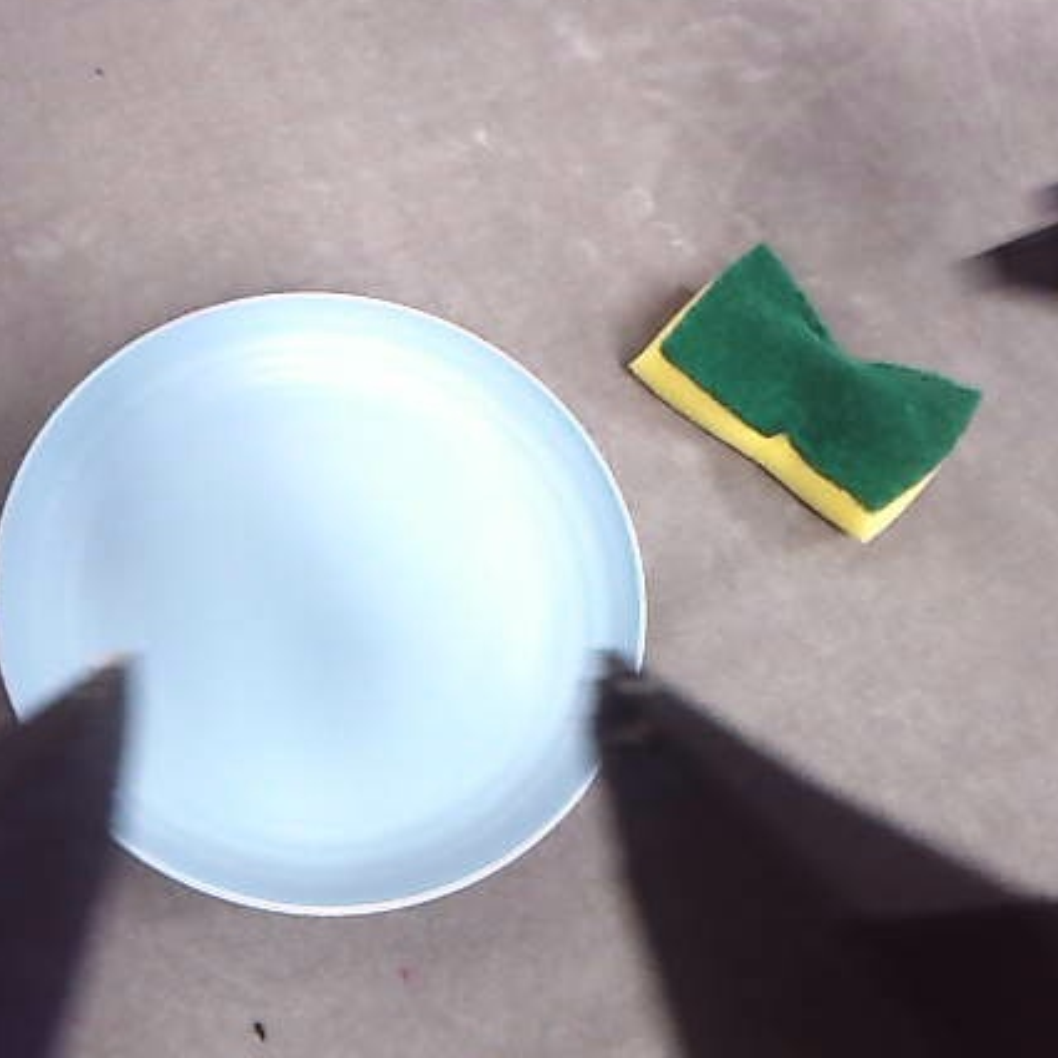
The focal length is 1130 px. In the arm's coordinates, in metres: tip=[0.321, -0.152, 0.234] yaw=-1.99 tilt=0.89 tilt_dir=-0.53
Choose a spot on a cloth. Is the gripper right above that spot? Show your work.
Cloth: at (810, 389)
Spot straight below the gripper: (271, 943)
Offset right in the picture ~ 0.181 m
Offset up in the picture ~ 0.175 m
Picture right, in the arm's axes = (cos(yaw), sin(yaw)) = (cos(-1.99), sin(-1.99)) = (-0.407, -0.913)
Picture up, in the arm's axes = (-sin(yaw), cos(yaw)) = (0.913, -0.407)
Move = offset right * picture right + offset up * picture up = 0.181 * (-0.407, -0.913) + 0.175 * (0.913, -0.407) = (0.086, -0.236) m
Target = tip + move = (0.321, -0.152) + (0.086, -0.236) = (0.407, -0.388) m
Length of the move = sqrt(0.086**2 + (-0.236)**2) = 0.251 m
Lined up (within 0.02 m)? 0.251 >= 0.02, so no
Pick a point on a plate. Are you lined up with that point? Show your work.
Plate: at (319, 598)
Spot straight below the gripper: (271, 943)
Offset right in the picture ~ 0.013 m
Offset up in the picture ~ 0.102 m
Picture right, in the arm's axes = (cos(yaw), sin(yaw)) = (cos(-1.99), sin(-1.99)) = (-0.407, -0.913)
Picture up, in the arm's axes = (-sin(yaw), cos(yaw)) = (0.913, -0.407)
Move = offset right * picture right + offset up * picture up = 0.013 * (-0.407, -0.913) + 0.102 * (0.913, -0.407) = (0.088, -0.053) m
Target = tip + move = (0.321, -0.152) + (0.088, -0.053) = (0.409, -0.205) m
Length of the move = sqrt(0.088**2 + (-0.053)**2) = 0.103 m
Lined up (within 0.02 m)? 0.103 >= 0.02, so no
